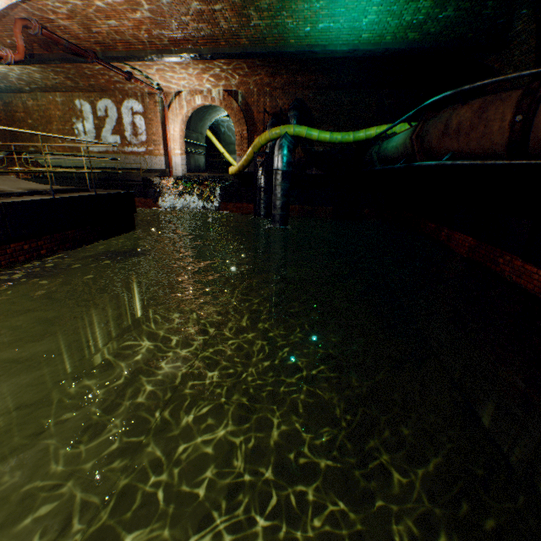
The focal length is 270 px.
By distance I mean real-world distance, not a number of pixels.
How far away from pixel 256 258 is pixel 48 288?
8155 millimetres

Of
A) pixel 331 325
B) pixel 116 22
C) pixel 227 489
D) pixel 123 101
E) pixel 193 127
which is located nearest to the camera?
pixel 227 489

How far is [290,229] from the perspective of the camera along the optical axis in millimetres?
13023

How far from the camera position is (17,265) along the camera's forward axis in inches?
213

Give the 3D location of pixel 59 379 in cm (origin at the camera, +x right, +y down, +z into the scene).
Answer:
(-516, 266, 661)

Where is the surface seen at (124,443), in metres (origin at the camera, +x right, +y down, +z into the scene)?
(-3.24, 3.84, 6.01)

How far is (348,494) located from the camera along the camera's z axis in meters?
5.31

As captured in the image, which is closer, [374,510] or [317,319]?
[374,510]

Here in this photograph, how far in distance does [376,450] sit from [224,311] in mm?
7616

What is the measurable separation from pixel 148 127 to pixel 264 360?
1372 cm

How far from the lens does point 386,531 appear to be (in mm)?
4668

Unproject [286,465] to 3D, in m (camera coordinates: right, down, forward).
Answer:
(0.34, 4.29, 5.95)

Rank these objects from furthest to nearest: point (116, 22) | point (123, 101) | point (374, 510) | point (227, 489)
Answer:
point (123, 101) > point (116, 22) > point (227, 489) > point (374, 510)

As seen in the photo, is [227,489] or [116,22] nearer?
[227,489]

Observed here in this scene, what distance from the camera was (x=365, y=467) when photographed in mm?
5781

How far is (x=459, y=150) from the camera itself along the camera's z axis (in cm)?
446

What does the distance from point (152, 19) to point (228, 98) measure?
607 centimetres

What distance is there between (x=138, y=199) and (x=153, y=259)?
10.6 feet

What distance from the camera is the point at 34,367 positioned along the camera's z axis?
5.96 m

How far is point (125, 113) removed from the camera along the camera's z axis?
48.0ft

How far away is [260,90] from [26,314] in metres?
13.2

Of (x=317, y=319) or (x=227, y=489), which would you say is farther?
(x=317, y=319)

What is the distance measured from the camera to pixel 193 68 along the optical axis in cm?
1157
